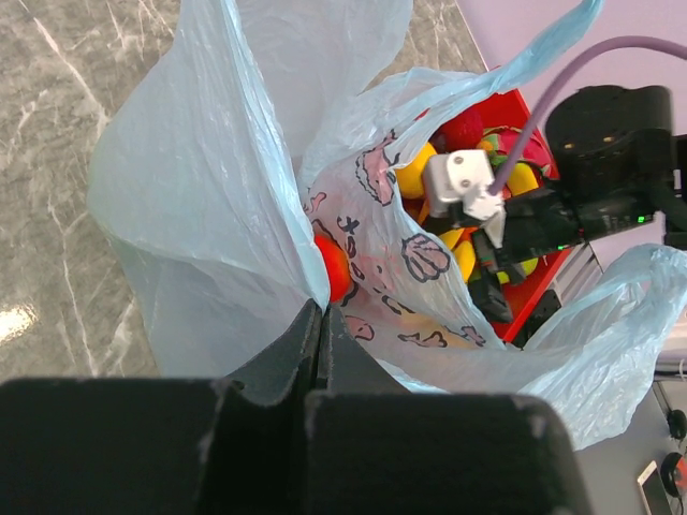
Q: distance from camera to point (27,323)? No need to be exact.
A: From the viewpoint of this photo, point (27,323) is 32 cm away.
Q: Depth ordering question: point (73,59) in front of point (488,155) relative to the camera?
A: Yes
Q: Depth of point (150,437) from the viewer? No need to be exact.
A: The depth of point (150,437) is 3 cm.
